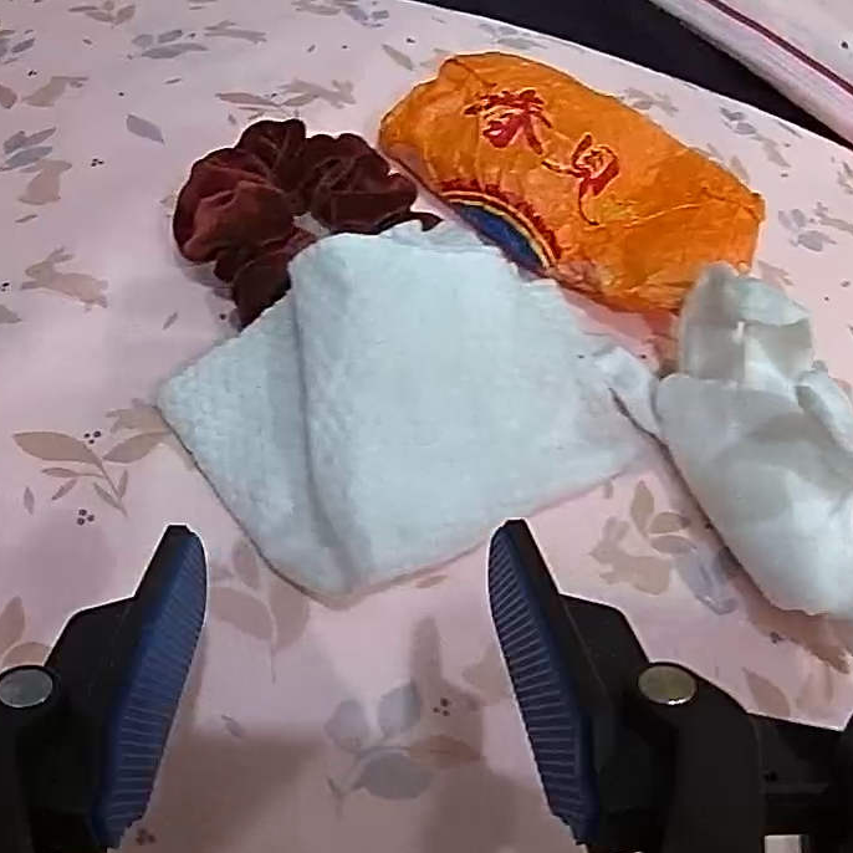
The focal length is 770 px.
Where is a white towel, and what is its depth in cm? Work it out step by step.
Pixel: (419, 393)
Edge pixels: (317, 242), (471, 546)
Size in the image = sqrt((471 - 317)^2 + (546 - 242)^2) = 341 px
Real size: about 7.9 cm
Depth = focal length * real size / size in the image = 770 * 7.9 / 341 = 17.8 cm
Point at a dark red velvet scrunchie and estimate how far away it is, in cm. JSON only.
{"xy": [240, 208], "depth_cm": 20.2}
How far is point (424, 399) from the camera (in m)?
0.166
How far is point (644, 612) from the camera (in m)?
0.174
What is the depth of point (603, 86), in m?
0.328
